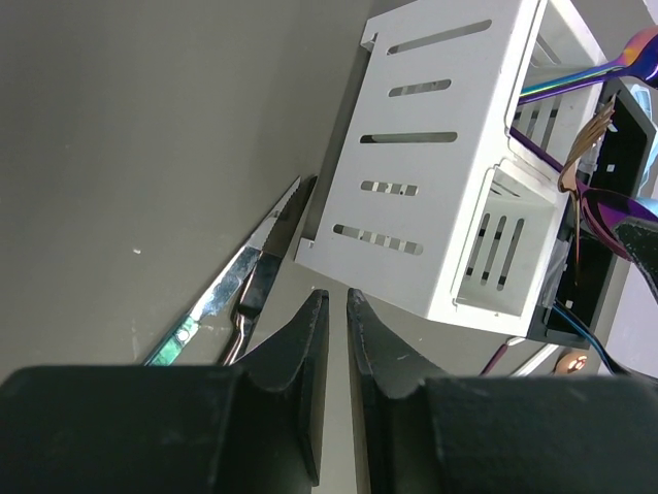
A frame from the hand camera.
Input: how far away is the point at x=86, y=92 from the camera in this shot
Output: Close to 209 millimeters.
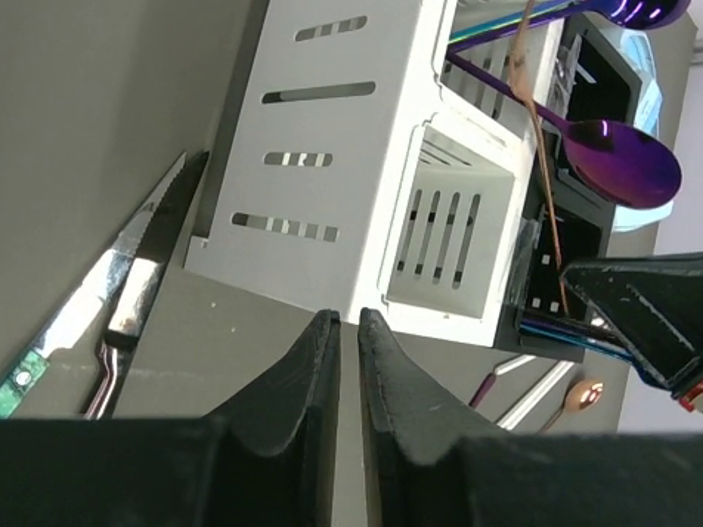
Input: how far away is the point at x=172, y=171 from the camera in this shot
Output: Close to 296 millimeters.
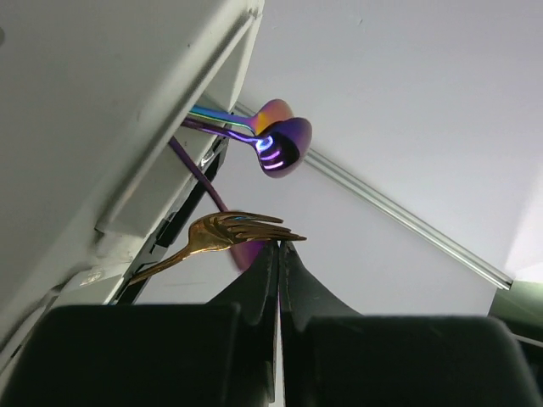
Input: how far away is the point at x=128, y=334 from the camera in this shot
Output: Close to 33 millimeters.
